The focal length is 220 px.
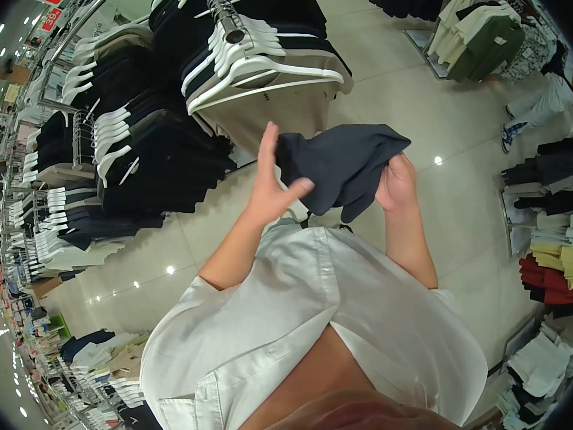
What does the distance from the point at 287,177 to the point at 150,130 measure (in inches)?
19.05

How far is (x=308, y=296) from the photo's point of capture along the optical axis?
0.907 feet

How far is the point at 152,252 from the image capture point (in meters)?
1.876

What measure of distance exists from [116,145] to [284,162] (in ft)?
1.862

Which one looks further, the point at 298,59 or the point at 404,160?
the point at 298,59

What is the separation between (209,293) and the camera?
0.332 metres

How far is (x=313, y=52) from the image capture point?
0.457 m

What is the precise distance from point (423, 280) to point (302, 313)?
9.85 inches

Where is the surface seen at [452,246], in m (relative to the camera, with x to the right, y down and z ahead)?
(1.036, 0.192, 1.073)

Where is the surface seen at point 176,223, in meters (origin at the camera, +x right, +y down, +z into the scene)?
(-0.891, 0.066, 1.629)

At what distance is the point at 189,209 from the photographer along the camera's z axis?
116.7cm

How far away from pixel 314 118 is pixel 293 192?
2.037 feet

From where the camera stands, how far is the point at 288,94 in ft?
2.029

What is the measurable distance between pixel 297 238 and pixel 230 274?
172 mm

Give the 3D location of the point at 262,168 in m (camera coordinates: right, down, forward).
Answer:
(-0.038, -0.074, 0.345)

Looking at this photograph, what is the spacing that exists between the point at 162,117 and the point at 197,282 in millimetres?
552

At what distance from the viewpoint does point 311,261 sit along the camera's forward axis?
1.255 feet

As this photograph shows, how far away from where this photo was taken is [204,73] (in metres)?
0.479

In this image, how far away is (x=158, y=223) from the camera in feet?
3.956
